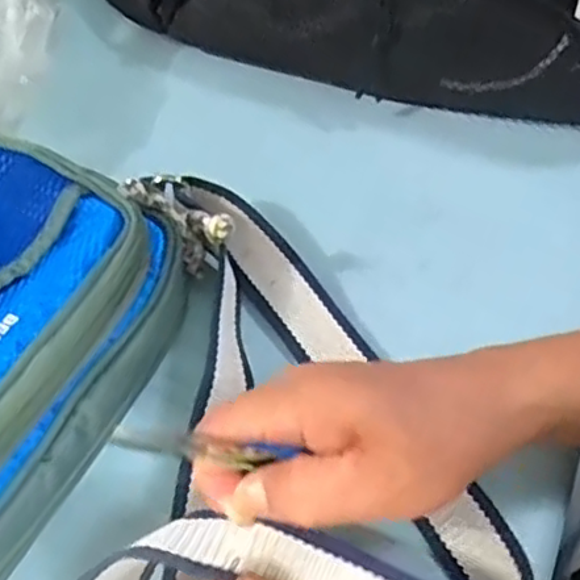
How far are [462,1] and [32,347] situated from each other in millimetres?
281

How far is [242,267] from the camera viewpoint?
0.40 m

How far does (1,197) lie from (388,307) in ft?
0.60

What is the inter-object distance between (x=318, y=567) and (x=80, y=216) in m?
0.18

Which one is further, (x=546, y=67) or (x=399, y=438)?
(x=546, y=67)

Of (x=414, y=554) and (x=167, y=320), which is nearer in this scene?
(x=414, y=554)

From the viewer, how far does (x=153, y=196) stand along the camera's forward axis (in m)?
0.36

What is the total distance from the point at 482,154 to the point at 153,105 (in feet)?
0.62

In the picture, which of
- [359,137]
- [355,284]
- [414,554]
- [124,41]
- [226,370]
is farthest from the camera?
[124,41]

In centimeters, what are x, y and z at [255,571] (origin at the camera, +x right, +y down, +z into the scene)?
(-1.2, 10.1, 27.8)

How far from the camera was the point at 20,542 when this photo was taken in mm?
305

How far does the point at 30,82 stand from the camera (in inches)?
16.50

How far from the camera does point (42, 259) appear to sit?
13.06 inches

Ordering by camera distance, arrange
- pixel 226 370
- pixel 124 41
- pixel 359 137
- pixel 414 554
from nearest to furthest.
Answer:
pixel 414 554 → pixel 226 370 → pixel 359 137 → pixel 124 41

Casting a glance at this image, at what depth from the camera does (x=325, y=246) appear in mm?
412

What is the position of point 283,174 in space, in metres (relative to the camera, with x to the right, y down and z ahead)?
(-0.003, -0.063, 0.435)

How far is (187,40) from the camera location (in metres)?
0.48

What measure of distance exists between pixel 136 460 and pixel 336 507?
0.426 ft

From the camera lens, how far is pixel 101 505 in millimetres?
341

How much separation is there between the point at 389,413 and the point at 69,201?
0.578ft

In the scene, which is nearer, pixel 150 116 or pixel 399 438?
pixel 399 438

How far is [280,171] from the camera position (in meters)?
0.44

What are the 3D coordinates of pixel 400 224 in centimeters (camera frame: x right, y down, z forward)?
(5.9, -3.5, 41.8)
